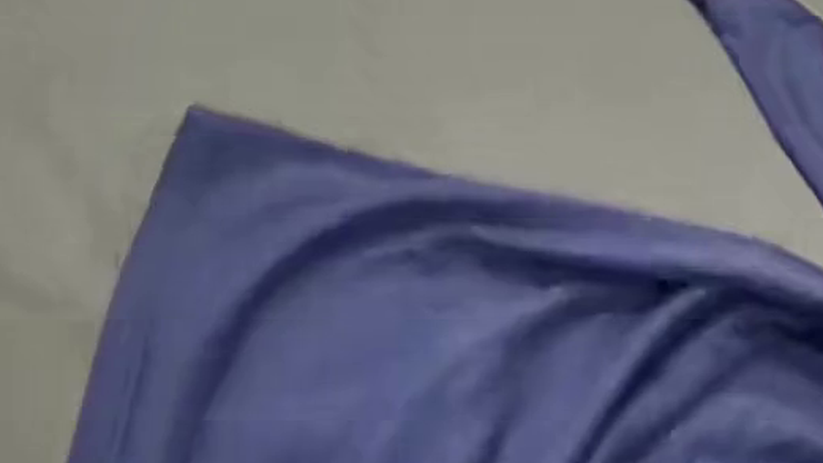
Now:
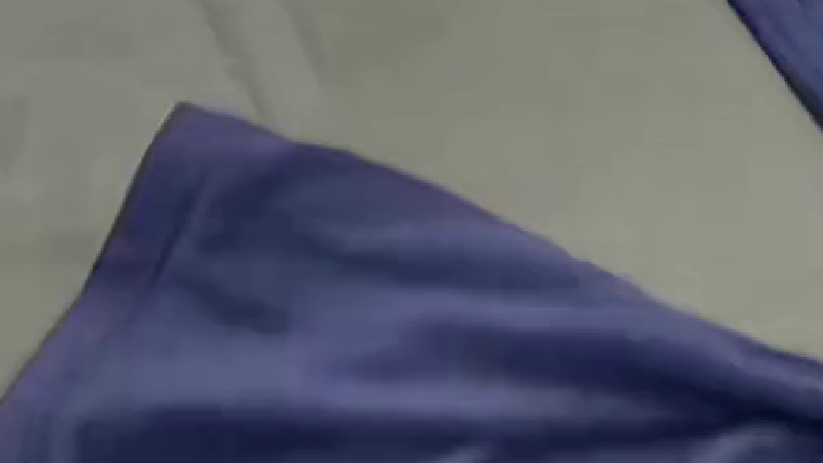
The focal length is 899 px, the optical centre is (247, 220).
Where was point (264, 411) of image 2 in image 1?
out of view
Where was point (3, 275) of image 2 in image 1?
[47, 349]
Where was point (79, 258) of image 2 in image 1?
[110, 336]
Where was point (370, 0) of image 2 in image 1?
[357, 118]
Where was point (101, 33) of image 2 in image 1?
[126, 145]
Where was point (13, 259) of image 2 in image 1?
[54, 336]
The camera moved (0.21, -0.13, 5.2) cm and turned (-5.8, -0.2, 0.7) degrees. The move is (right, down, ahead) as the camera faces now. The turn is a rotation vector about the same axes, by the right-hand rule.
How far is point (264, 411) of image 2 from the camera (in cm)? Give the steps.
Same point in image 1: out of view, so can't triangulate
Depth ≈ 22.1 cm
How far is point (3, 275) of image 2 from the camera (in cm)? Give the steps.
Same point in image 1: (47, 349)
Lens distortion: small
Without the rotation = (47, 349) rotated by (5.8, 0.2, -0.7) degrees = (53, 259)
Disparity in x = 53 − 3 = 50 px
Pixels from centre = 53 − 247 = -194 px
Depth = (focal length × move right − pixels from centre × move ahead) / disparity = (899 × 0.21 − (-194) × 5.2) / 50 = (188.79 − (-1008.8)) / 50 = 1197.59 / 50 = 24.0 cm
